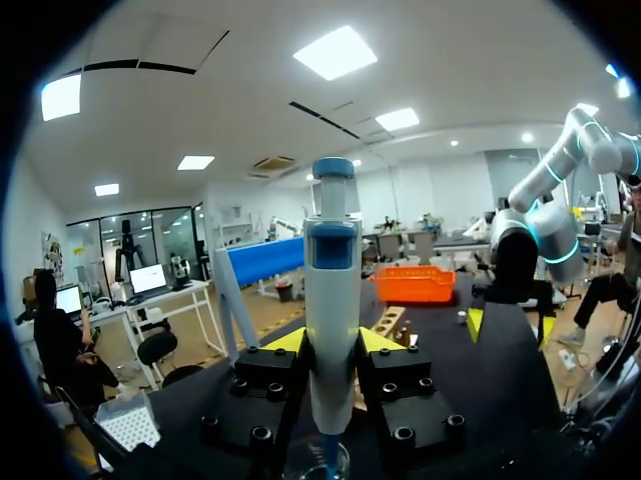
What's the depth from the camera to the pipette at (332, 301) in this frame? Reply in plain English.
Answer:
The z-distance from the camera to the pipette at (332, 301) is 0.09 m.
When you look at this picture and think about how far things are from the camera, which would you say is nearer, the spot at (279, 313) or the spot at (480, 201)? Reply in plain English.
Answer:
Of the two, the spot at (279, 313) and the spot at (480, 201), the one nearest the camera is the spot at (279, 313).
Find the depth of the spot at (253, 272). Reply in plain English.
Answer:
The range from the camera to the spot at (253, 272) is 0.37 m.
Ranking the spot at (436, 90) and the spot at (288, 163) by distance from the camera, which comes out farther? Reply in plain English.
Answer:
Of the pair the spot at (436, 90) and the spot at (288, 163), the one farther out is the spot at (288, 163).
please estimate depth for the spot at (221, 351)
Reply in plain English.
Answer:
From the viewpoint of this photo, the spot at (221, 351) is 1.69 m away.
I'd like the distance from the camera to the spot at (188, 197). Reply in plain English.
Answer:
The range from the camera to the spot at (188, 197) is 4.86 m.
